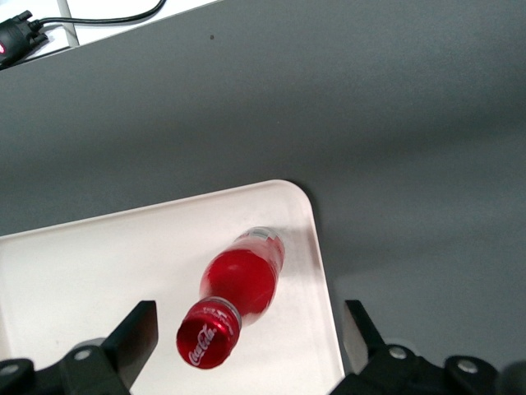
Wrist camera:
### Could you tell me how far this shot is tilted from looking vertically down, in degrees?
6 degrees.

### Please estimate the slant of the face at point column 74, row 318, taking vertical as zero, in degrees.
90 degrees.

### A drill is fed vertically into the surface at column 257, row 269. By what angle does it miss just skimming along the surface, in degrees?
27 degrees.

